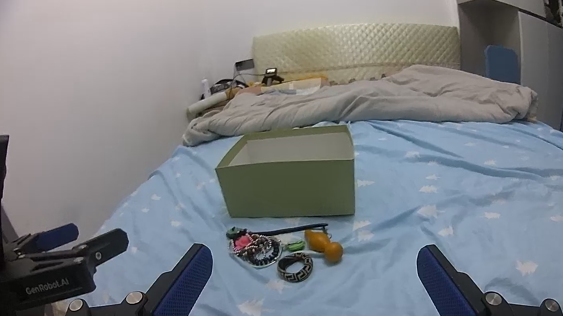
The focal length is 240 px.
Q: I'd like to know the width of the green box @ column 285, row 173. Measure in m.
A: 0.23 m
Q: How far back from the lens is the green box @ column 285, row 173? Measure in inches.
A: 16 in
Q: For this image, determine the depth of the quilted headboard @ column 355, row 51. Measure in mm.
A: 1715 mm
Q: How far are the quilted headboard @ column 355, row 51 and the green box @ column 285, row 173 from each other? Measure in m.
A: 1.68 m
